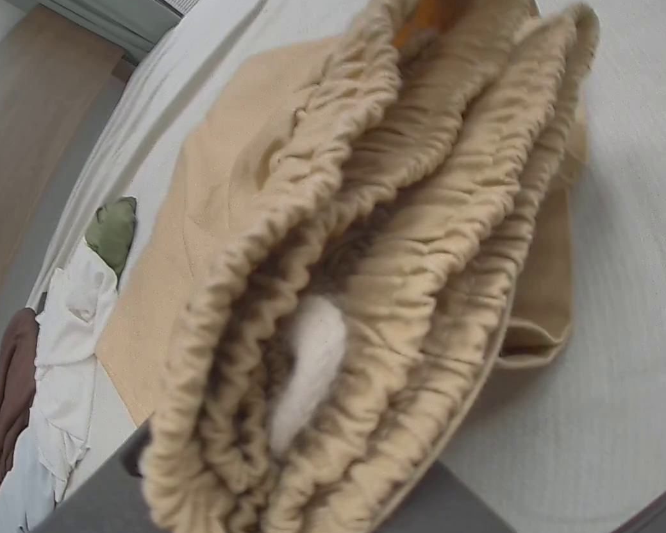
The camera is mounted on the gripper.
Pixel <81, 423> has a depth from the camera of 10.0 inches.
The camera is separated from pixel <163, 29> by 32.7 inches.
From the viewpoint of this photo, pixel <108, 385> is 10.0 inches away.
